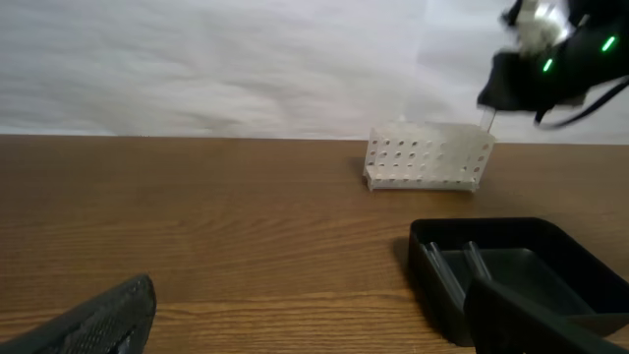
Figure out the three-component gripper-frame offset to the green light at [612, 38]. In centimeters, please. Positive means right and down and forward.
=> 25.0, -6.1, 22.7
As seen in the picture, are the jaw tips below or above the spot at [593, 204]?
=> below
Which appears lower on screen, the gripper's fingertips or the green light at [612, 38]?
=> the gripper's fingertips
